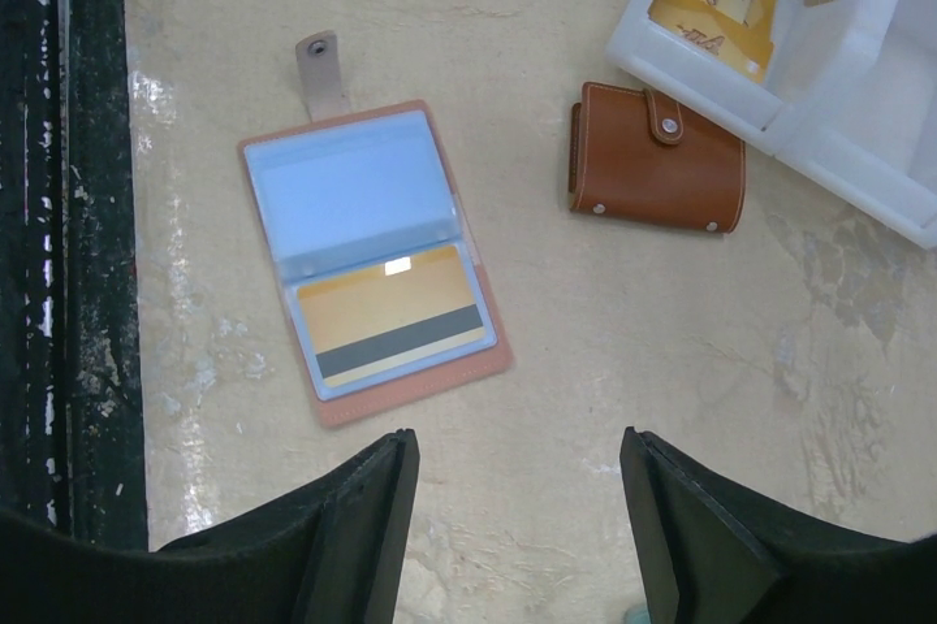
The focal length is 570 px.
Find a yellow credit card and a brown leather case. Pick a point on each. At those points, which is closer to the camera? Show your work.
Yellow credit card: at (393, 312), depth ≈ 29.3 cm
Brown leather case: at (657, 161), depth ≈ 33.2 cm
Depths: 29.3 < 33.2
Closer: yellow credit card
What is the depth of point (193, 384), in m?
0.278
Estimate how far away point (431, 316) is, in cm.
29.8
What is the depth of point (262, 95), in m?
0.308
